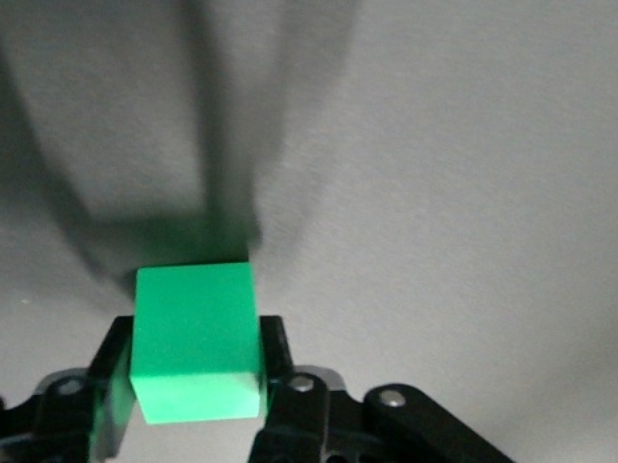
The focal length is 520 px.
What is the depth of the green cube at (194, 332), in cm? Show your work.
Real size ≈ 4.4 cm
Endpoints: (191, 265), (198, 420)
Size in pixels = sqrt((198 - 191)^2 + (420 - 265)^2) = 155 px
Distance from the camera = focal length * real size / size in pixels = 520 * 4.4 / 155 = 14.8 cm
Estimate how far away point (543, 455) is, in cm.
38.9
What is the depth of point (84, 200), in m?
0.131
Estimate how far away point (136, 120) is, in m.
0.113
